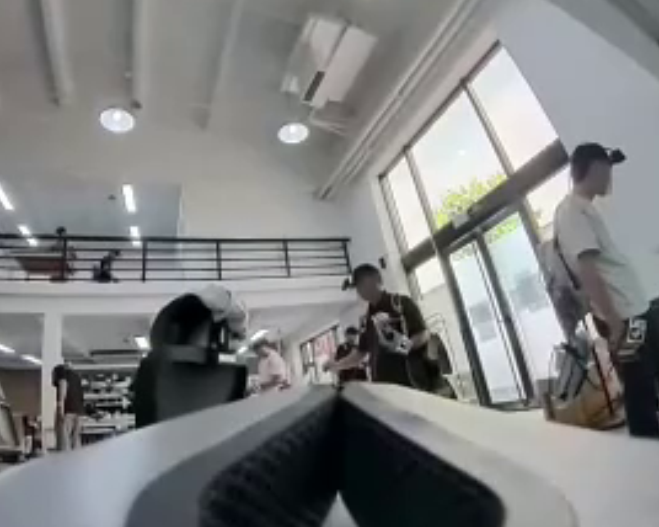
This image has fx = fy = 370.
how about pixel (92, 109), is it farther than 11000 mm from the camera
No
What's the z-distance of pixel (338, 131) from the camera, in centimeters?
647 cm
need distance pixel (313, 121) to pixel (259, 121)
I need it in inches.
52 in
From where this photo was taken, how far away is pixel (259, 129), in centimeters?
698 cm
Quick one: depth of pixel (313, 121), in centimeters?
615 cm
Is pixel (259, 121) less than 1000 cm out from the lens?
Yes
